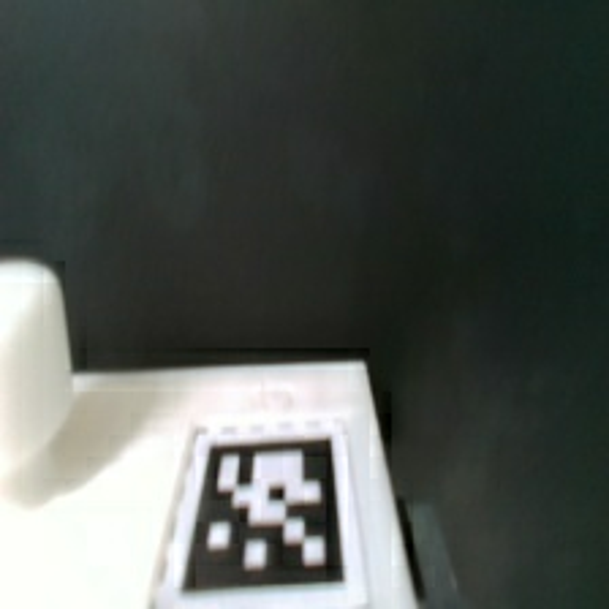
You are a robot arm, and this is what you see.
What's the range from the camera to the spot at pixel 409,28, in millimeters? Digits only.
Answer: 84
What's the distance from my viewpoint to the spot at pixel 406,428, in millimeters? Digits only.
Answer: 97
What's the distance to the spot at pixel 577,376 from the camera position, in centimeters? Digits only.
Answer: 9.6
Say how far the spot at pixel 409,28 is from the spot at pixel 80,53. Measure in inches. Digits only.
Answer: 2.5
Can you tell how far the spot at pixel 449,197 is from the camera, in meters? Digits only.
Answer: 0.089
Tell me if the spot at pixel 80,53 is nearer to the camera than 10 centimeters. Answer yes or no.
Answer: yes
